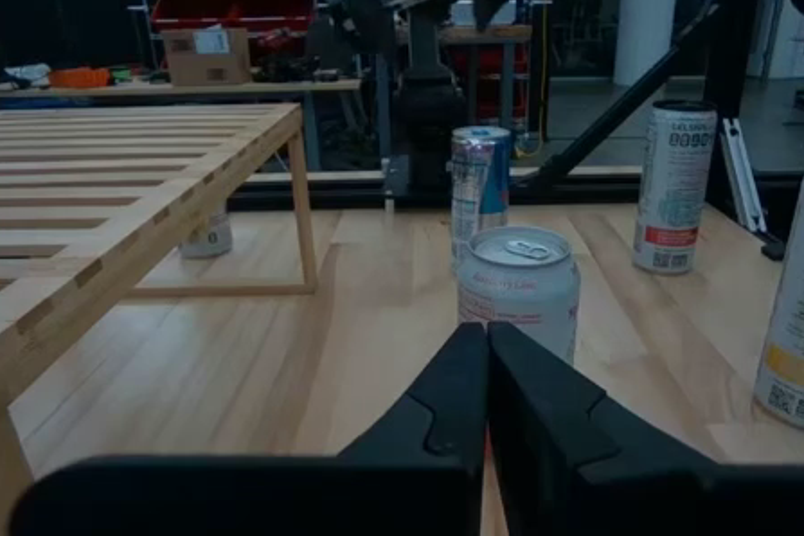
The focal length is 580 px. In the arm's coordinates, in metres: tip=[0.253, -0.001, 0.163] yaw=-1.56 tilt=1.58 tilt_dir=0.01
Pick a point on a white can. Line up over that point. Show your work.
White can: pixel (518, 277)
Going straight down, the gripper lands: below the image
Offset right in the image ≈ 0.026 m
Offset up in the image ≈ 0.168 m
Image right, in the arm's axes = (cos(yaw), sin(yaw)) = (cos(-1.56), sin(-1.56)) = (0.011, -1.000)
Image up, in the arm's axes = (-sin(yaw), cos(yaw)) = (1.000, 0.011)
Move = offset right * image right + offset up * image up = 0.026 * (0.011, -1.000) + 0.168 * (1.000, 0.011) = (0.168, -0.024) m
New position = tip + move = (0.253, -0.001) + (0.168, -0.024) = (0.421, -0.025) m
Distance to move = sqrt(0.168^2 + (-0.024)^2) = 0.170 m
Lined up already (within 0.02 m)? 0.170 >= 0.02, so no
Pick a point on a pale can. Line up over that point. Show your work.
Pale can: pixel (479, 166)
Going straight down, the gripper lands: below the image
Offset right in the image ≈ 0.019 m
Offset up in the image ≈ 0.406 m
Image right, in the arm's axes = (cos(yaw), sin(yaw)) = (cos(-1.56), sin(-1.56)) = (0.011, -1.000)
Image up, in the arm's axes = (-sin(yaw), cos(yaw)) = (1.000, 0.011)
Move = offset right * image right + offset up * image up = 0.019 * (0.011, -1.000) + 0.406 * (1.000, 0.011) = (0.406, -0.015) m
New position = tip + move = (0.253, -0.001) + (0.406, -0.015) = (0.659, -0.016) m
Distance to move = sqrt(0.406^2 + (-0.015)^2) = 0.406 m
Lined up already (within 0.02 m)? 0.406 >= 0.02, so no
